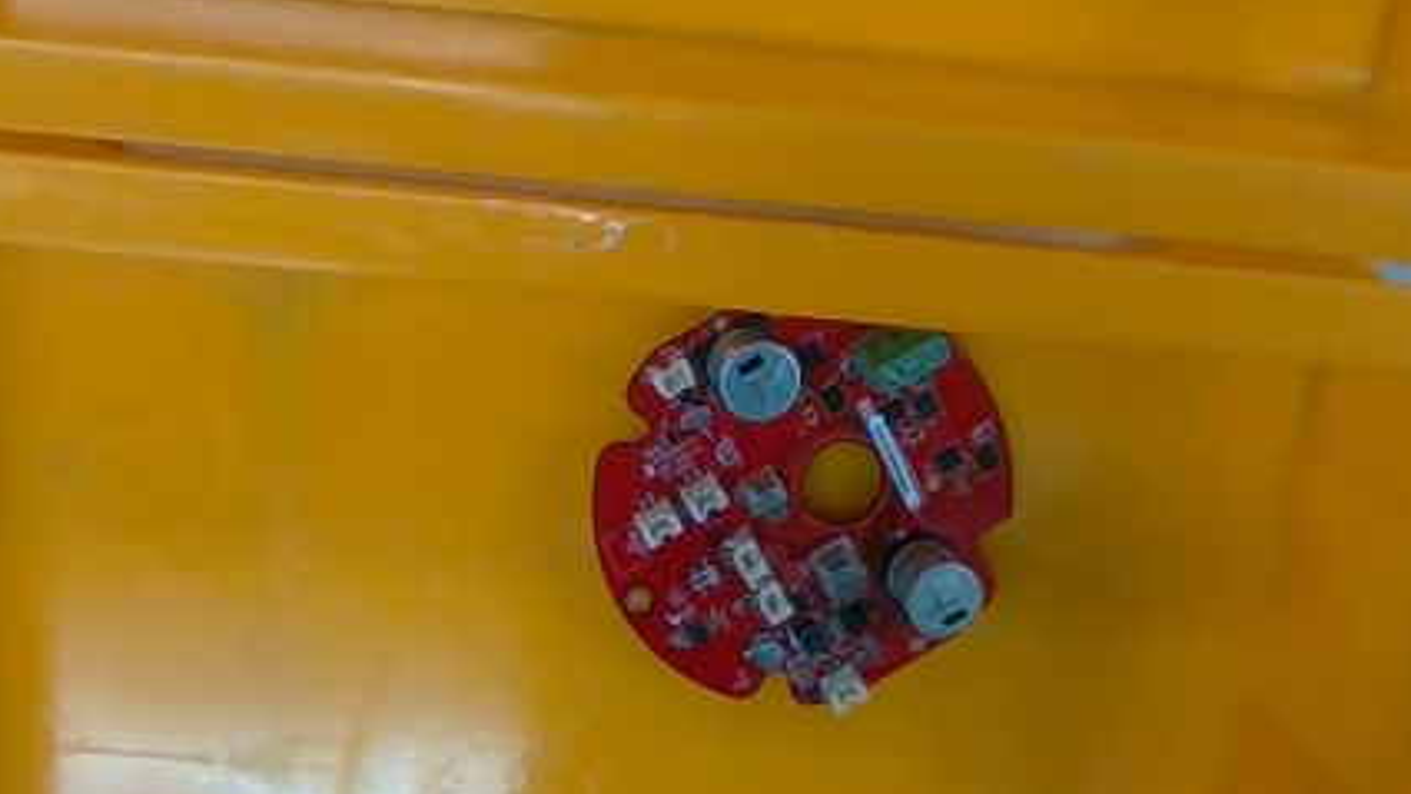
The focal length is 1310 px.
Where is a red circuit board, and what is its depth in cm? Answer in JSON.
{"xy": [947, 456], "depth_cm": 28.1}
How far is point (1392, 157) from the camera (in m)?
0.218
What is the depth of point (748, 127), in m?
0.202
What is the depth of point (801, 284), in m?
0.209
